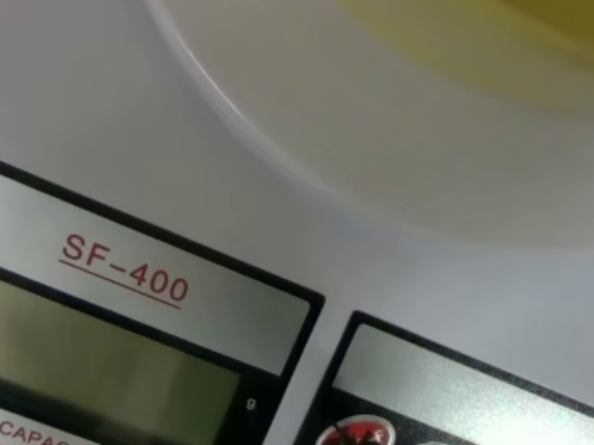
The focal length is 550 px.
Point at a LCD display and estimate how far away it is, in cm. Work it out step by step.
Position in the image: (89, 345)
Edge pixels: (72, 404), (104, 323)
Size in the image = sqrt((104 - 72)^2 + (404 - 323)^2) = 87 px
Physical size: about 1.7 cm
Depth = focal length * physical size / size in the image = 550 * 1.7 / 87 = 10.7 cm
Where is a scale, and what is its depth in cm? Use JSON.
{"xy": [73, 85], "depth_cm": 9.2}
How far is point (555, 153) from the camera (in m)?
0.087
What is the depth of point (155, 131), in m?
0.093
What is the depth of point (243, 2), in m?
0.082
